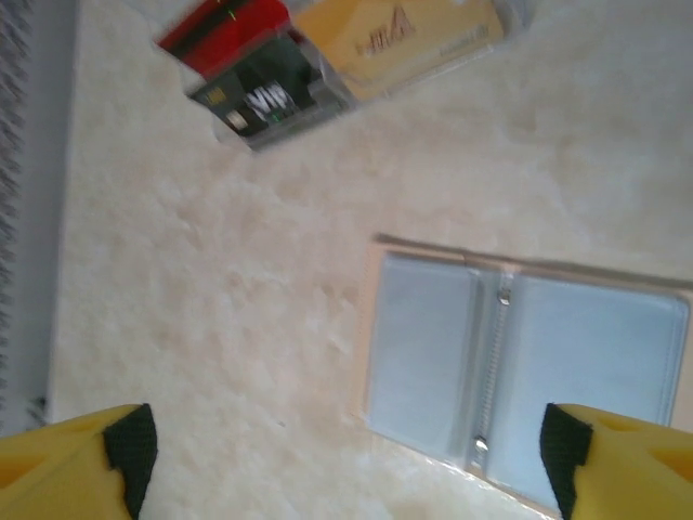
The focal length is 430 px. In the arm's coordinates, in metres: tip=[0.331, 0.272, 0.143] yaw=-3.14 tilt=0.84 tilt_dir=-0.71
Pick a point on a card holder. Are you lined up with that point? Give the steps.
Card holder: at (474, 340)
Going straight down, the gripper lands at: (526, 355)
Gap right in the picture ≈ -0.023 m
Gap up in the picture ≈ 0.005 m
Picture right, in the arm's axes = (cos(yaw), sin(yaw)) = (cos(-3.14), sin(-3.14)) = (-1.000, -0.002)
Picture up, in the arm's axes = (-sin(yaw), cos(yaw)) = (0.002, -1.000)
Move = gap right × picture right + gap up × picture up = -0.023 × (-1.000, -0.002) + 0.005 × (0.002, -1.000) = (0.023, -0.005) m
Goal = tip + move = (0.331, 0.272) + (0.023, -0.005) = (0.354, 0.267) m
Length of the move = √(0.023² + (-0.005)²) = 0.024 m
Lined up (within 0.02 m)? 0.024 ≥ 0.02, so no
